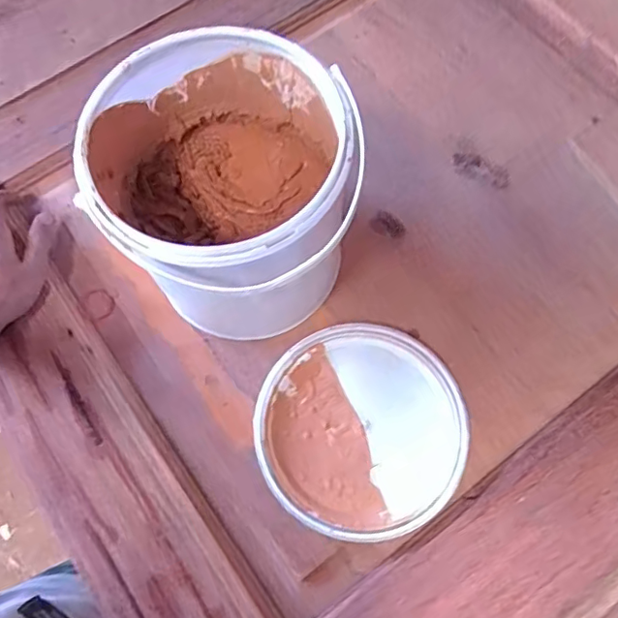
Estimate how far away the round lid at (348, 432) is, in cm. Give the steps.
Edge pixels: (360, 323), (360, 543)
Actual size ≈ 18.8 cm
Apparent size = 543 - 323 = 220 px
Focal length ≈ 550 px
Depth = focal length × actual size / apparent size = 550 × 18.8 / 220 = 47.0 cm
